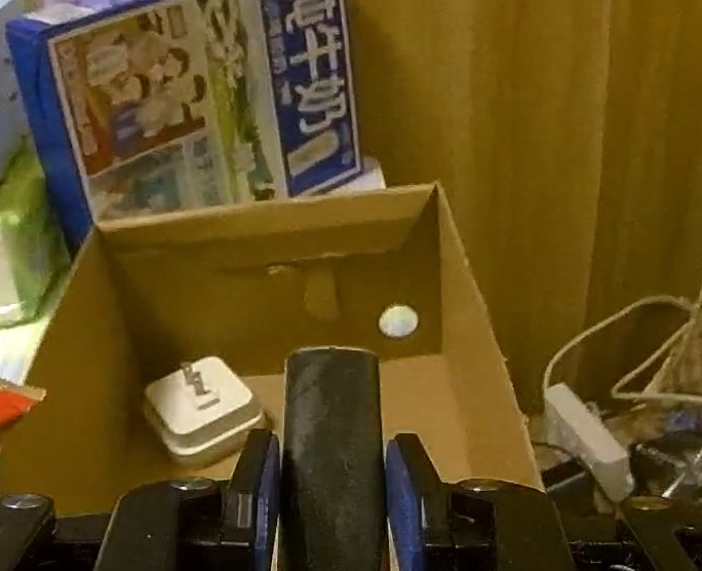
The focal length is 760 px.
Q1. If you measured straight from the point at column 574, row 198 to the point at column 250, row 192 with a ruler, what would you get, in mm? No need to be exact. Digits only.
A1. 391

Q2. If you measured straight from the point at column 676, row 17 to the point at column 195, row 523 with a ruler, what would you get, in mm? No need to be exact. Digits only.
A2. 812

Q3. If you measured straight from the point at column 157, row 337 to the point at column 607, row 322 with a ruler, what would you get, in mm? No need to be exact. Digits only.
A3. 624

